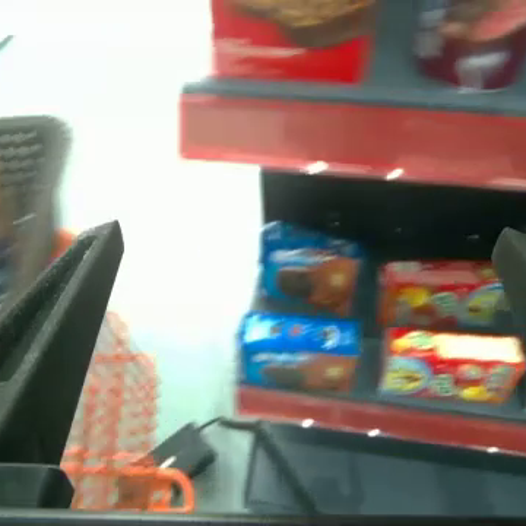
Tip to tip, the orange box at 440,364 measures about 15.4 cm.
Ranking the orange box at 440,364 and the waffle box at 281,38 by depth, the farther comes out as the orange box.
